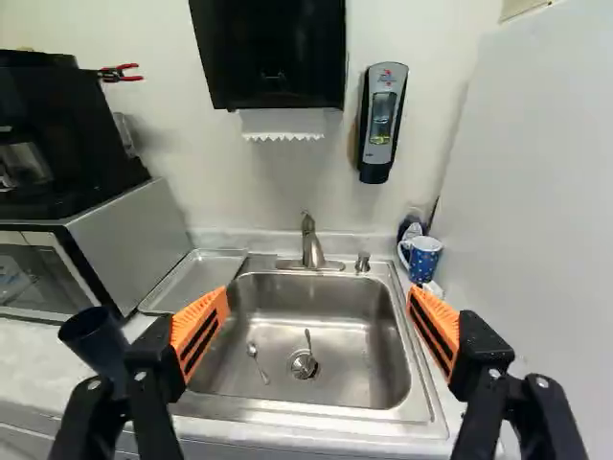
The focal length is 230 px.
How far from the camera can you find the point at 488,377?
10.2 centimetres

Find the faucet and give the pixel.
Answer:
(311, 244)

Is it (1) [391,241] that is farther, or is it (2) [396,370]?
(1) [391,241]

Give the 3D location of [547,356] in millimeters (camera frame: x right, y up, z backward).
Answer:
(347, -173, -332)

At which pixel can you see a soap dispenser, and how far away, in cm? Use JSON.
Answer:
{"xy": [382, 119], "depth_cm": 60.0}

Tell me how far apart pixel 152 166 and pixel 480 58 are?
1.035 metres

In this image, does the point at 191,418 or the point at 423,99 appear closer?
the point at 191,418

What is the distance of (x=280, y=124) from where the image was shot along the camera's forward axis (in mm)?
545

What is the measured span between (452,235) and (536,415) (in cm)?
63.0

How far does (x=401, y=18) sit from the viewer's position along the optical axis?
1.808ft

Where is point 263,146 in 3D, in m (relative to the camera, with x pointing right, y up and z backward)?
(-0.171, 0.310, -0.756)

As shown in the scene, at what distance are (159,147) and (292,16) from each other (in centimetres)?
62.6

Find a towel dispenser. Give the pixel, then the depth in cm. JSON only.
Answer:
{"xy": [270, 57], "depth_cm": 44.7}

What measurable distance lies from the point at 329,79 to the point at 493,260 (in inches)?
19.71

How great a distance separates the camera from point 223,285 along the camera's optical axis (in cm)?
77.5

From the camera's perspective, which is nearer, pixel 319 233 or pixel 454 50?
pixel 454 50

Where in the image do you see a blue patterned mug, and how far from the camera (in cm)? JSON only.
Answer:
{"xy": [423, 260], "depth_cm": 69.4}

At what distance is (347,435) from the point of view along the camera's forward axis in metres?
0.432

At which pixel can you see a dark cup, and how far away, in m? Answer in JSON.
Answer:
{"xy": [94, 335], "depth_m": 0.434}

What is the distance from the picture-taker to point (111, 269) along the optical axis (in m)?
0.577

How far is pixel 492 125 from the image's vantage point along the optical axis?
484mm

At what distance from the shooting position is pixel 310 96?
0.482 metres

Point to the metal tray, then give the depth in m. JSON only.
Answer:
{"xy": [196, 278], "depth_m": 0.808}
